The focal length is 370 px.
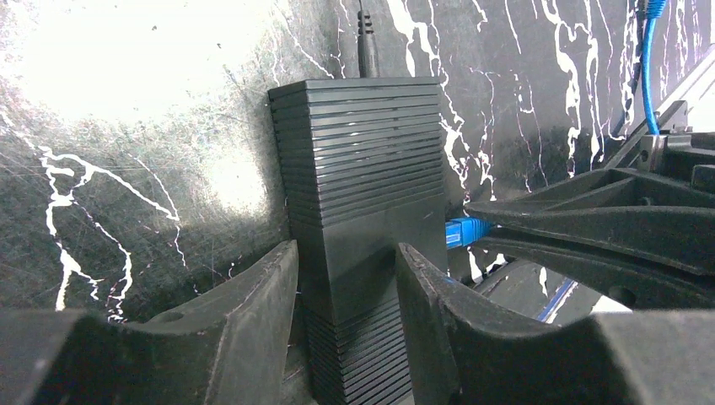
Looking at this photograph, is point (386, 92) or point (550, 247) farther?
point (550, 247)

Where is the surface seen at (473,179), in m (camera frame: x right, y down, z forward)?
(0.073, -0.016, 0.217)

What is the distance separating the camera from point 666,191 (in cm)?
15.1

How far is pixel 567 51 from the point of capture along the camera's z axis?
0.868 feet

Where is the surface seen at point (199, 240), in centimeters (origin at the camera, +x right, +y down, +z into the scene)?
(-5.4, 1.2, 13.0)

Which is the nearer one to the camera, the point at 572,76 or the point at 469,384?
the point at 469,384

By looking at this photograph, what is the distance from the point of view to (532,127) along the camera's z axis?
0.248m

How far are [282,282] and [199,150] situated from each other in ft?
0.180

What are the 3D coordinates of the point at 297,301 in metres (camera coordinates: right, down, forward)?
(-0.023, 0.041, 0.156)

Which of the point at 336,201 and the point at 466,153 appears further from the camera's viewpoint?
the point at 466,153

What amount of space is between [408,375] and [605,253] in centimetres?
10.2

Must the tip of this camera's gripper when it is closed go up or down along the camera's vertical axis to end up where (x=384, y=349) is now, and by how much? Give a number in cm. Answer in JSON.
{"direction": "down", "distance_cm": 4.5}

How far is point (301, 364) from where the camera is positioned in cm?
16.2

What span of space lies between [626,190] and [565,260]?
4.7 cm

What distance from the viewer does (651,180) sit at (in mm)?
159

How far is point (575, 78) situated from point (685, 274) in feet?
0.641

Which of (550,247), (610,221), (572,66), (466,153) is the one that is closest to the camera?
(610,221)

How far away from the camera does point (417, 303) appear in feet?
0.323

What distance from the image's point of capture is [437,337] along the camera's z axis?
0.252 feet

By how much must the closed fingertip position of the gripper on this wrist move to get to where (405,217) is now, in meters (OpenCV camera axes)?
(0.025, -0.013, 0.006)

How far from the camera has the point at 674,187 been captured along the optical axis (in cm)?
14.8

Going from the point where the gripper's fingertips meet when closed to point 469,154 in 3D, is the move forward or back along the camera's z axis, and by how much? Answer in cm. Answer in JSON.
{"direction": "forward", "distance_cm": 6.3}

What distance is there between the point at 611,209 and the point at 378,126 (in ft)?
0.332

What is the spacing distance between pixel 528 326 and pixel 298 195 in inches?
3.68

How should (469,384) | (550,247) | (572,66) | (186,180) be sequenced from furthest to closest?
(572,66), (550,247), (186,180), (469,384)

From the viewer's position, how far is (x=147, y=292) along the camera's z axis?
0.122 metres

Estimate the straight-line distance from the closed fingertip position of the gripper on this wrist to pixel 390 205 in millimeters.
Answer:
26
